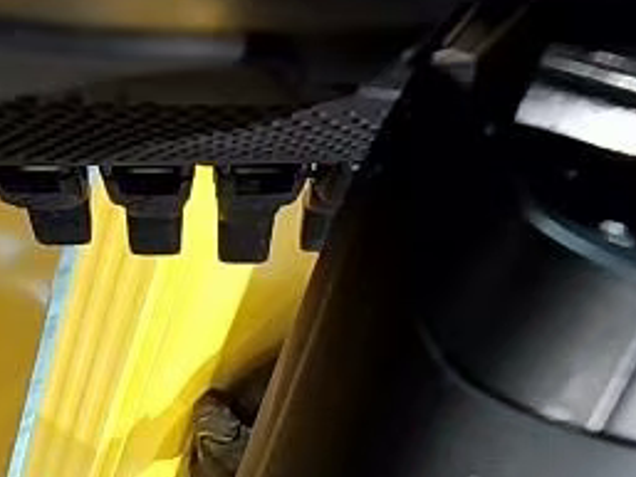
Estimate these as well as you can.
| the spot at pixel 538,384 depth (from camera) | 5.2 centimetres |
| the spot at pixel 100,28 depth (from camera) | 5.3 centimetres |
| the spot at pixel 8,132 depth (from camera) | 9.5 centimetres |
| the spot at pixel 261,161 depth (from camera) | 11.0 centimetres |
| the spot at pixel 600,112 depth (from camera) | 5.5 centimetres |
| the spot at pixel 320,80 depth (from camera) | 6.2 centimetres |
